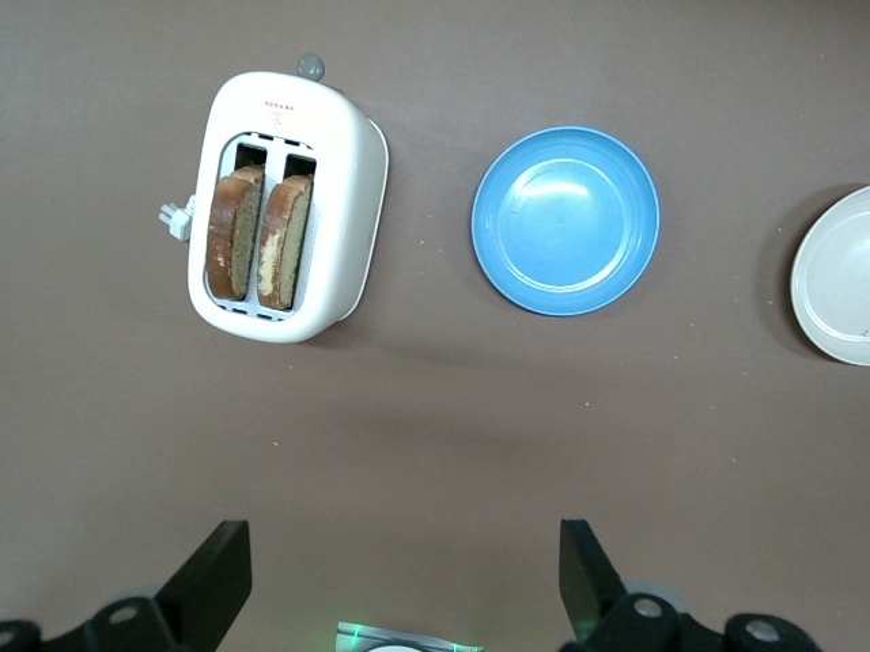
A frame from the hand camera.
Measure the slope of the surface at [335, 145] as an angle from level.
Around 6°
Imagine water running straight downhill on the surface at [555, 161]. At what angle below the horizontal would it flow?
Around 12°
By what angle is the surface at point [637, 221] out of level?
Around 17°
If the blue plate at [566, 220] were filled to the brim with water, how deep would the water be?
Around 0.015 m
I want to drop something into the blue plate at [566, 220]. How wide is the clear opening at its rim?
Around 0.186 m
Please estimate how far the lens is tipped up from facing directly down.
Around 11°
